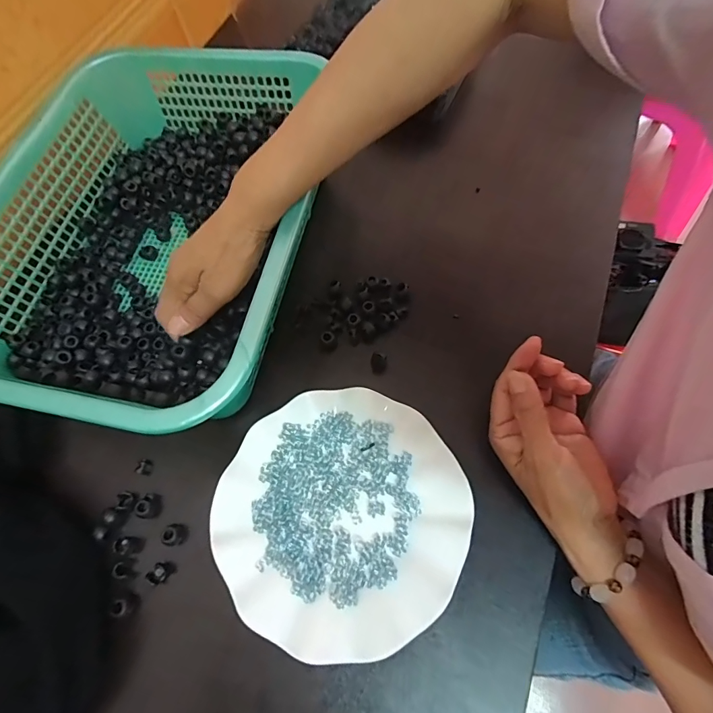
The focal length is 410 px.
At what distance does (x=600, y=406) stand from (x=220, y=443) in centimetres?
32.4

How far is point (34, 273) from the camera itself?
0.400 meters

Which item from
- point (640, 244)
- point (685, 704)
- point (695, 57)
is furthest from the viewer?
point (640, 244)

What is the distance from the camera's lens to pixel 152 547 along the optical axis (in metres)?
0.329

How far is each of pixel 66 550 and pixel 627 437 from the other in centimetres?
43.3

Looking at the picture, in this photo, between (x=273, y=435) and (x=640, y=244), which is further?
(x=640, y=244)

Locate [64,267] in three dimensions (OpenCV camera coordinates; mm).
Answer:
(-302, -92, 419)

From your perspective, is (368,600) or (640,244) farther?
(640,244)

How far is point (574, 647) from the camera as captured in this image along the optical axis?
0.422 m

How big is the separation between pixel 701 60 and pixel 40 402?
0.411 metres

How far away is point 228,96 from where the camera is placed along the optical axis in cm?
44.4

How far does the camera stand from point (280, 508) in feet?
1.041

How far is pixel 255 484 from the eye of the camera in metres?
0.322

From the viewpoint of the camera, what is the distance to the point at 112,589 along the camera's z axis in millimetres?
304

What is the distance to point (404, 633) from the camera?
0.887ft

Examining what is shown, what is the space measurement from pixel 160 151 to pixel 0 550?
41.2cm

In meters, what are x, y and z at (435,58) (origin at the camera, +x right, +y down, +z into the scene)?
(0.048, -0.180, 0.245)

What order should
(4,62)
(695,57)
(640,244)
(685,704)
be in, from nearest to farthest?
(695,57) < (685,704) < (4,62) < (640,244)

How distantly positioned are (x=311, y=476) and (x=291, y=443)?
0.032 metres

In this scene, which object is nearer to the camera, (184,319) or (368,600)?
(368,600)

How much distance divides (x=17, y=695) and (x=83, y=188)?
0.444 meters

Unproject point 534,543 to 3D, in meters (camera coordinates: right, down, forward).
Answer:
(0.136, 0.142, 0.308)

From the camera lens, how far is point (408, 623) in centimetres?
27.3
